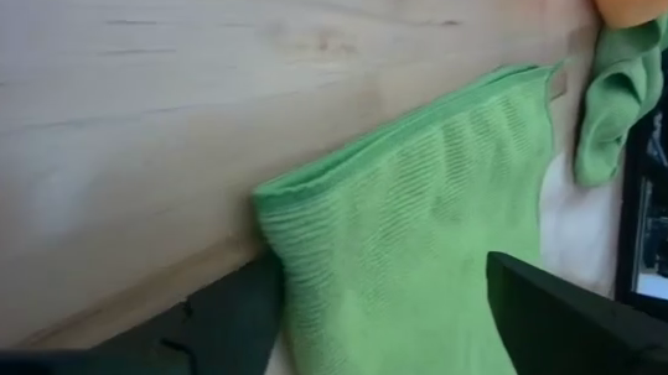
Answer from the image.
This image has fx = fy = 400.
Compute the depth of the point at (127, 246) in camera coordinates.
8.2 cm
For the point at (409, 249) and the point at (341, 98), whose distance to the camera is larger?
The point at (409, 249)
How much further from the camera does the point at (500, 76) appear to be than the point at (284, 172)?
7.9 cm
